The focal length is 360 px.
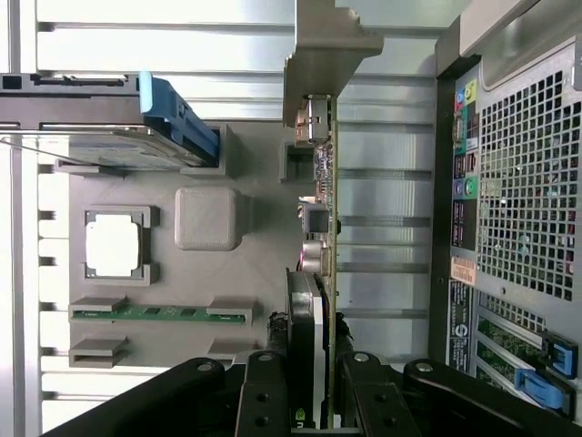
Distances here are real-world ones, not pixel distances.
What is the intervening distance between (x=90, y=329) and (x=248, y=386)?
0.272 metres

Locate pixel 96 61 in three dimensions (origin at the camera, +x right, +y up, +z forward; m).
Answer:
(-0.165, 0.137, 0.302)

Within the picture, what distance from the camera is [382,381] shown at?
3.62 inches

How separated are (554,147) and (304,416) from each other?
17.1cm

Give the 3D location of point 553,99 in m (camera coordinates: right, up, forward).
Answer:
(0.131, 0.061, 0.176)

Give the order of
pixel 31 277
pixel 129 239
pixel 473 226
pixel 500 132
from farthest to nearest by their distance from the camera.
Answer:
pixel 31 277 → pixel 129 239 → pixel 473 226 → pixel 500 132

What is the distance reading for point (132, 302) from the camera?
11.88 inches

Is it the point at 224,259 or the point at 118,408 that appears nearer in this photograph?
the point at 118,408

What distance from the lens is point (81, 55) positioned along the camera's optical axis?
30.2 cm

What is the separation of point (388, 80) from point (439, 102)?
4.6 centimetres

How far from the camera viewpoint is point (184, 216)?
160 millimetres

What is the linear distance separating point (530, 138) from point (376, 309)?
0.175 meters

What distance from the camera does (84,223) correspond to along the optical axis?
29.7 cm

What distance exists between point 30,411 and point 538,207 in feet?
1.384

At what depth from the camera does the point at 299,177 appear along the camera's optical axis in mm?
288

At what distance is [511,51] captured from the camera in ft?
0.719

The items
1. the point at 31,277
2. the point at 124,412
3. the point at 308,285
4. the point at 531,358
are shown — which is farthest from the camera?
the point at 31,277

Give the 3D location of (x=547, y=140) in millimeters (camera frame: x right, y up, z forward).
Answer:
(133, 42, 182)

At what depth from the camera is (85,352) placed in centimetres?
28.0

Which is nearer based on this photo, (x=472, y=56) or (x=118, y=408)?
(x=118, y=408)

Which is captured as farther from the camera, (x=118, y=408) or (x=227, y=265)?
(x=227, y=265)

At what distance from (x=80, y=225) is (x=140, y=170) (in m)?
0.068

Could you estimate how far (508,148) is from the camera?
0.213m
